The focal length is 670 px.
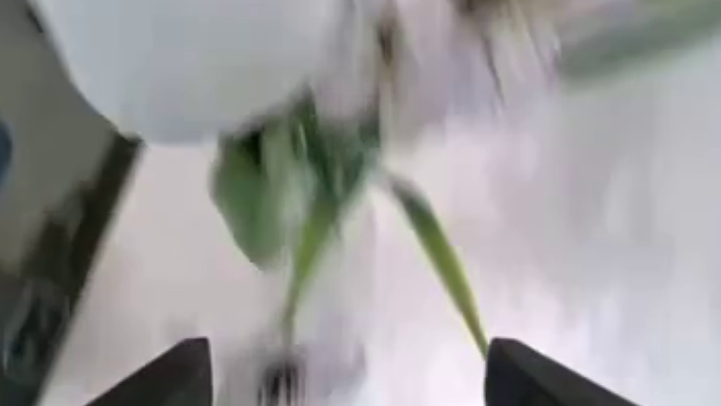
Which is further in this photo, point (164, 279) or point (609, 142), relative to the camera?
point (609, 142)

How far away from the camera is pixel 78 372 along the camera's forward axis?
0.34 meters

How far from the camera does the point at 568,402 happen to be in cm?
8.2

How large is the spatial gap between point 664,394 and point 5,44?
1537 mm

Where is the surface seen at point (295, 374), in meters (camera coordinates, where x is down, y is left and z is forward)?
(0.091, 0.035, 0.346)

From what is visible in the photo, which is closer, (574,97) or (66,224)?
(66,224)

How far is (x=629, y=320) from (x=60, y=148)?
125.2 cm

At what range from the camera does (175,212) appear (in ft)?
1.27

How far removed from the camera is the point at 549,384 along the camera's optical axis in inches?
3.47

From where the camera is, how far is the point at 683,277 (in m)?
0.38

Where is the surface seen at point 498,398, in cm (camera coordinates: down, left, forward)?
(3.0, -2.1, 10.1)

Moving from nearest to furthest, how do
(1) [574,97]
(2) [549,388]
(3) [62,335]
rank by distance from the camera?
(2) [549,388]
(3) [62,335]
(1) [574,97]

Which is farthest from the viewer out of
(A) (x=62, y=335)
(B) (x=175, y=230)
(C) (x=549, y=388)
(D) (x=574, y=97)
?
(D) (x=574, y=97)

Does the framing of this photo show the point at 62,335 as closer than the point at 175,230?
Yes

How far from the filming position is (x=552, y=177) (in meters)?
0.41

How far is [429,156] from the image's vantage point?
0.41 m

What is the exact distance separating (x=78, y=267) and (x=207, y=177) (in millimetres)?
94

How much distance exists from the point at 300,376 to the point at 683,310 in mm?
211

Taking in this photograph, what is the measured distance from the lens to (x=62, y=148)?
133.9 centimetres

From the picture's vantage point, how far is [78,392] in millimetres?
336

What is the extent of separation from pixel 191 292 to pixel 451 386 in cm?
15.1

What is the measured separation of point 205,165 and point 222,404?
148 millimetres

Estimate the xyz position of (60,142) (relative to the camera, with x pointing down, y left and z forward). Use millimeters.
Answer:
(-128, 631, 1346)
